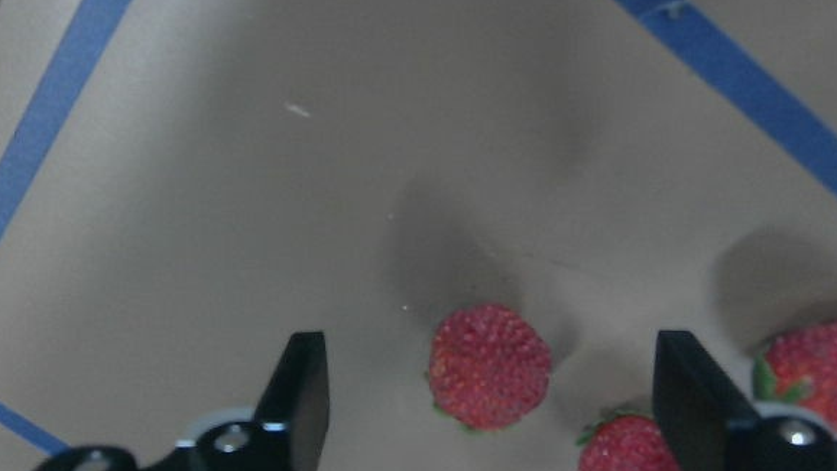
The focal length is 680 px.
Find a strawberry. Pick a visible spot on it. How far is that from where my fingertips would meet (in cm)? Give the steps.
Where the fingertips would meet: pixel (488, 362), depth ≈ 15.9 cm
Strawberry: pixel (489, 360), depth ≈ 16.1 cm
Ahead = object depth - fingertip depth = 16.1 - 15.9 = 0.2 cm
Right of the fingertips ≈ 0.0 cm
Down from the fingertips ≈ 0.0 cm
Total distance = √(ahead² + right² + down²) = √(0.2² + 0.0² + 0.0²) = 0.2 cm
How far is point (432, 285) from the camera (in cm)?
18.4
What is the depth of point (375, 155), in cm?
16.8
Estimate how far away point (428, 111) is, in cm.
16.2
